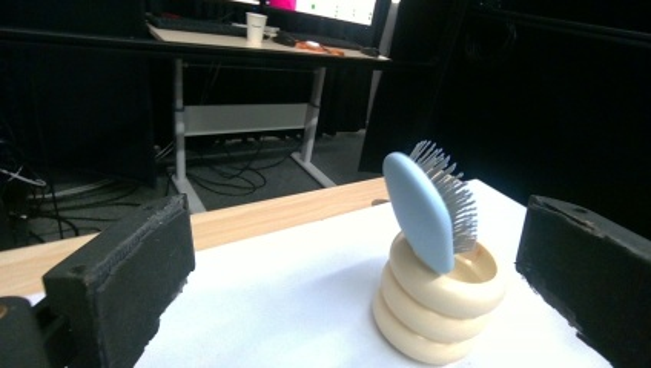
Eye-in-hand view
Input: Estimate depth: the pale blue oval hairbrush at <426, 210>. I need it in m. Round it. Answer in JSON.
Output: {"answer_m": 0.21}
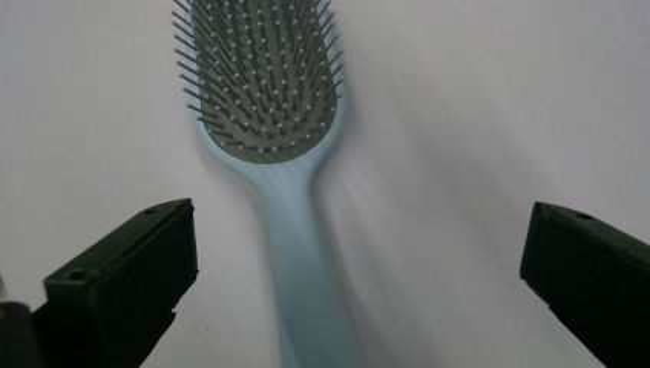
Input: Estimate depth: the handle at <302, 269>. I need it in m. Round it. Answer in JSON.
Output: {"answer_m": 0.15}
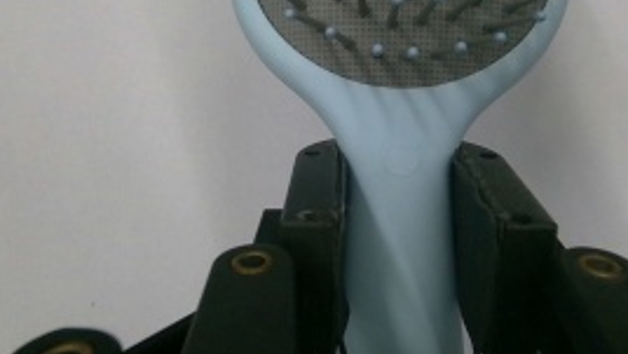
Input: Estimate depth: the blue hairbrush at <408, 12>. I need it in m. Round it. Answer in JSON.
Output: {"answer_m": 0.09}
